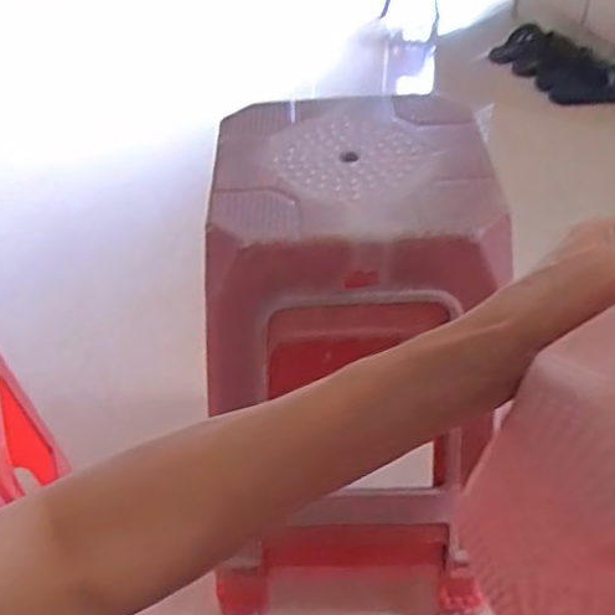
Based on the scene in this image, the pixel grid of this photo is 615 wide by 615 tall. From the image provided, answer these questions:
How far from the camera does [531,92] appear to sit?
7.386ft

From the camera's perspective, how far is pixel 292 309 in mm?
664

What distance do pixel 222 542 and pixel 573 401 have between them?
0.541 ft

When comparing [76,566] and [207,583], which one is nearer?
[76,566]

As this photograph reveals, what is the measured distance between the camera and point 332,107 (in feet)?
2.642

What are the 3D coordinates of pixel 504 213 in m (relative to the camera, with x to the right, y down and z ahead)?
(0.176, -0.084, 0.658)

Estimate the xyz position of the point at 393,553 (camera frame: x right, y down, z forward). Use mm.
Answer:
(109, 312, 894)

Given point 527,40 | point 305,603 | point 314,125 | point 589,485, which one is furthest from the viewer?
point 527,40

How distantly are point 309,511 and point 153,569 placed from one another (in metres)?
0.538

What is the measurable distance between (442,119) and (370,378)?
20.23 inches

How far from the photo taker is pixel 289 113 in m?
0.799

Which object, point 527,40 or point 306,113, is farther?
point 527,40

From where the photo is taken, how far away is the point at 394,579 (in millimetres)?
940

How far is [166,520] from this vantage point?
1.025 ft

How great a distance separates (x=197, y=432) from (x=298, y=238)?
0.318 metres

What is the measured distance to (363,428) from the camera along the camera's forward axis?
0.327 metres

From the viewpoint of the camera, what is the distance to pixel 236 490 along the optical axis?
0.322 meters

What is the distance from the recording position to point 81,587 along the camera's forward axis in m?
0.295

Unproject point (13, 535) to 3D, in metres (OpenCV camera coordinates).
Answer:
(-0.125, 0.096, 0.289)

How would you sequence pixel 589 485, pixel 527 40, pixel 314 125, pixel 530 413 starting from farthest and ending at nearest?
1. pixel 527 40
2. pixel 314 125
3. pixel 530 413
4. pixel 589 485

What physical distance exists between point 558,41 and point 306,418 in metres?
2.266

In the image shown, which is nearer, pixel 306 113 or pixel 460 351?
pixel 460 351

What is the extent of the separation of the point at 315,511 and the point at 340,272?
33.5cm
